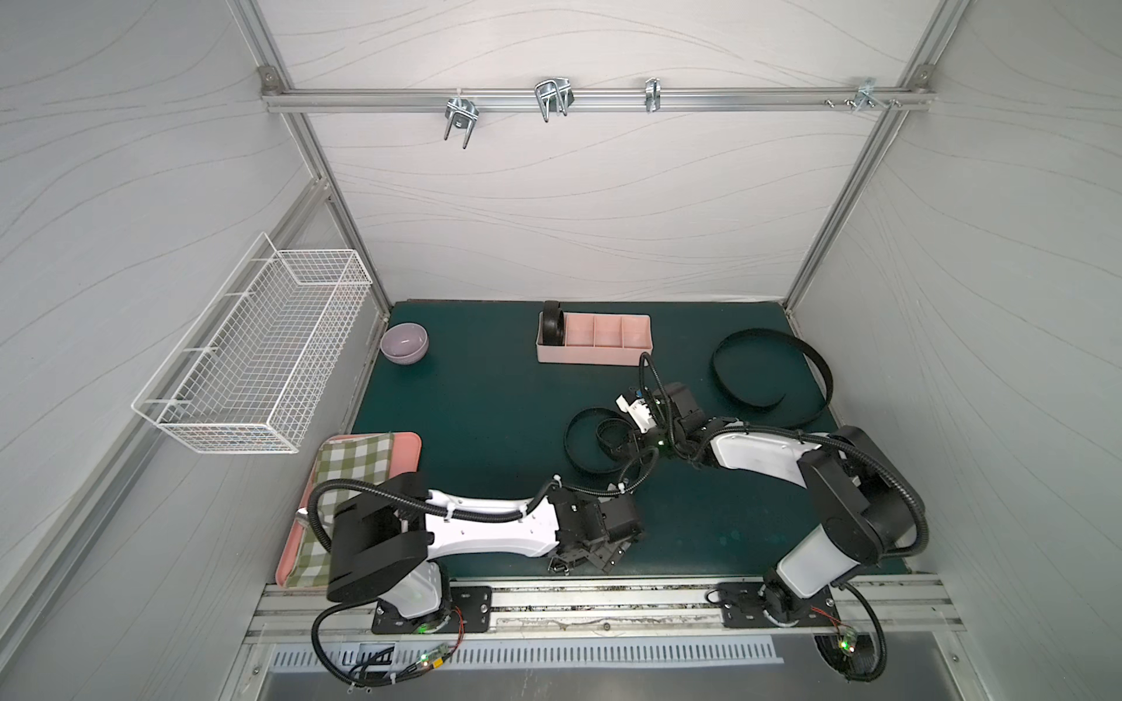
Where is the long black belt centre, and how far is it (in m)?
(553, 323), 1.029 m
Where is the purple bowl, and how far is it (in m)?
(404, 343), 1.099 m
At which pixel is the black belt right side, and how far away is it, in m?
(823, 368), 1.078 m
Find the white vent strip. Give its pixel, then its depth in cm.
(302, 658), 70.4 cm
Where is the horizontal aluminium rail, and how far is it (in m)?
(272, 98), 0.778 m
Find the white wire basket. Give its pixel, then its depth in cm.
(256, 366), 70.1 cm
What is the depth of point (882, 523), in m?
0.461
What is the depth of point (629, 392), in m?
0.850
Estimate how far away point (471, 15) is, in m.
0.741
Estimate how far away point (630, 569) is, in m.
0.797
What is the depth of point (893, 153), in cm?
90.4
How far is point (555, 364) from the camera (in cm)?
110.2
